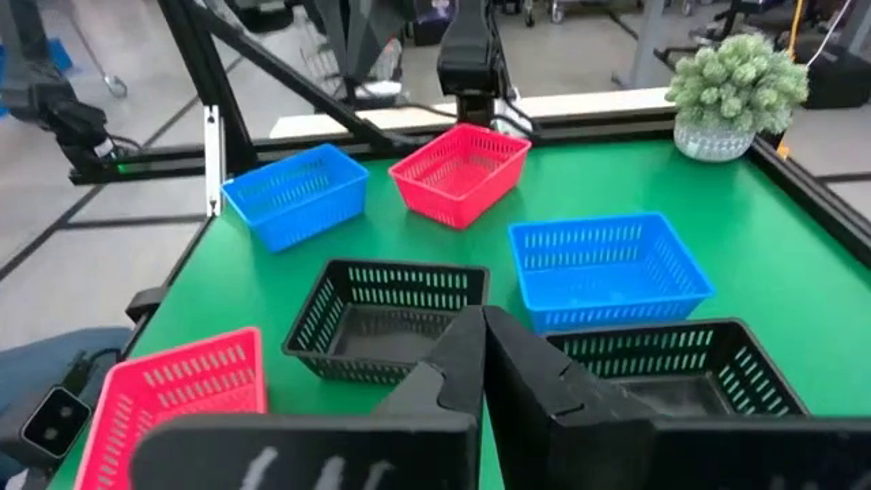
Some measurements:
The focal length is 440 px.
To put the blue basket at <609, 272> at the image centre by sliding the object itself, should it move left or right?
left
Which side should I shove the blue basket at <609, 272> from, left or right, so it slides out of the frame across the more distant side edge?
right
